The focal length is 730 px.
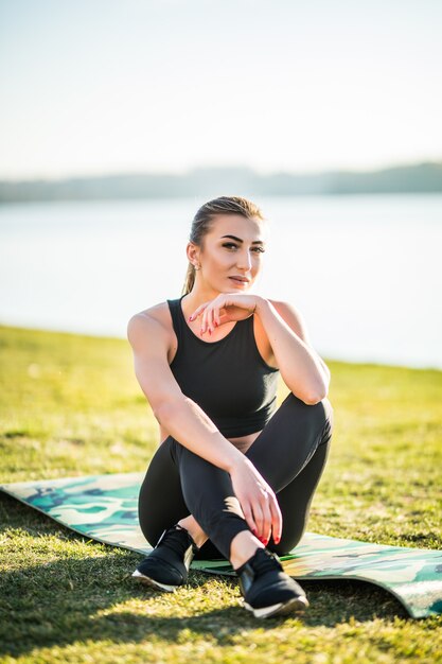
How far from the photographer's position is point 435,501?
4.95 meters

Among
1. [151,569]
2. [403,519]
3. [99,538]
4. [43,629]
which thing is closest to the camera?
[43,629]

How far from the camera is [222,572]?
3.05 m

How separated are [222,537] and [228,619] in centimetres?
27

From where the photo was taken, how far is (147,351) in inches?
123

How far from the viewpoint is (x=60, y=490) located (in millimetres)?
4367

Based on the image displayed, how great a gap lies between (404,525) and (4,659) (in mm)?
2738

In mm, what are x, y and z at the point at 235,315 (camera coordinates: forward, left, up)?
(3215, -65, 72)

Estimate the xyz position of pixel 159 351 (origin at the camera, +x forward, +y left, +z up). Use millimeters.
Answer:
(3125, 264, -84)

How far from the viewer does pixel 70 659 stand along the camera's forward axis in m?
2.12

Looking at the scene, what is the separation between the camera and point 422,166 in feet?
244

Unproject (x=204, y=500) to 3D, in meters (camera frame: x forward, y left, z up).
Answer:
(2.64, 0.06, -0.61)

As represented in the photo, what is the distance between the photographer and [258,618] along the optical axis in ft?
8.13

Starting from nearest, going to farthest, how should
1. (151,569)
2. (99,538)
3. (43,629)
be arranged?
(43,629), (151,569), (99,538)

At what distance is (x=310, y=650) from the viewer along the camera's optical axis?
2.23 meters

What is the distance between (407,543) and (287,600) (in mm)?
1675

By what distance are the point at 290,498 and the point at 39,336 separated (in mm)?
12883

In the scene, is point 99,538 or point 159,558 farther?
point 99,538

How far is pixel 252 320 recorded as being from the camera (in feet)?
10.7

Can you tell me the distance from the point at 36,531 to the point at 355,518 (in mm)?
1916

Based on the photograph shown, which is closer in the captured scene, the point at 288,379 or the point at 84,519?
the point at 288,379

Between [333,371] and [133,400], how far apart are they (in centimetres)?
530

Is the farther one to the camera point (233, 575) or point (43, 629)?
point (233, 575)
